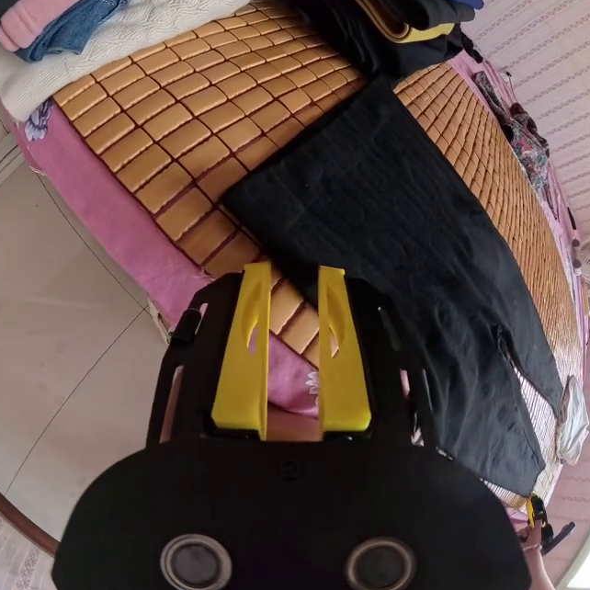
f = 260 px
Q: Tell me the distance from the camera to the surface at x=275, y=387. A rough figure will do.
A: I'd say 8 inches.
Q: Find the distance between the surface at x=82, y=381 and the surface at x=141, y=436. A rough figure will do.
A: Just about 8 inches.
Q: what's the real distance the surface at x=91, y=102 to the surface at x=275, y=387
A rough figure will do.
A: 12 inches
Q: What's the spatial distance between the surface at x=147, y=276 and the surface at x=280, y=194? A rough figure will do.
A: Approximately 5 inches.
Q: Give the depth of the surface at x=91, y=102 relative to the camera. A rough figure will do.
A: The depth is 6 inches.
